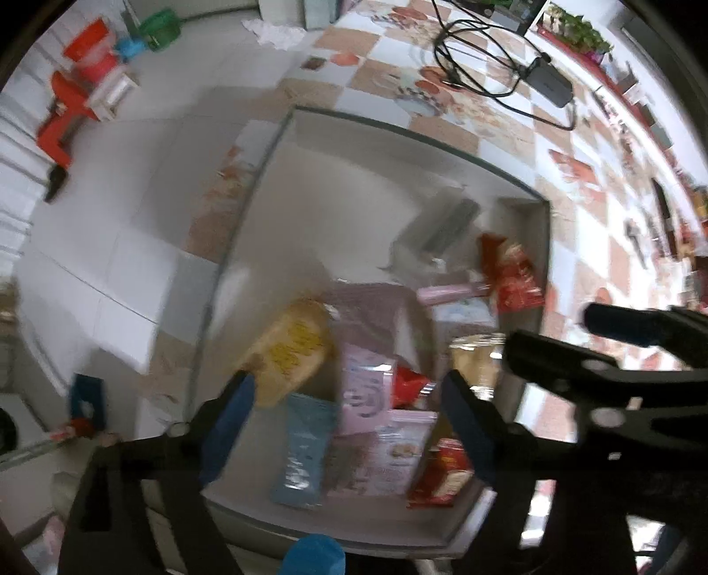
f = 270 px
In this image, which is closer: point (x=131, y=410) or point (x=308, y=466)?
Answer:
Point (x=308, y=466)
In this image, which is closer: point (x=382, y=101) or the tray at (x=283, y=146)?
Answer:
The tray at (x=283, y=146)
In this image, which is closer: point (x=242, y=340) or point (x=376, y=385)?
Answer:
Point (x=376, y=385)
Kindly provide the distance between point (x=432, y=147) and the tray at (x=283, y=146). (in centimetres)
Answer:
~10.5 centimeters
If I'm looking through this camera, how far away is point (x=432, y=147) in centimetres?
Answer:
~16.4 centimeters
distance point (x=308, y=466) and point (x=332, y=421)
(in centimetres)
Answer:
~3.8 centimeters
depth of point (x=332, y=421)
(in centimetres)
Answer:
~16.0 centimeters
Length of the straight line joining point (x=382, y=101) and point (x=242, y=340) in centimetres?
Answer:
~23.2 centimeters
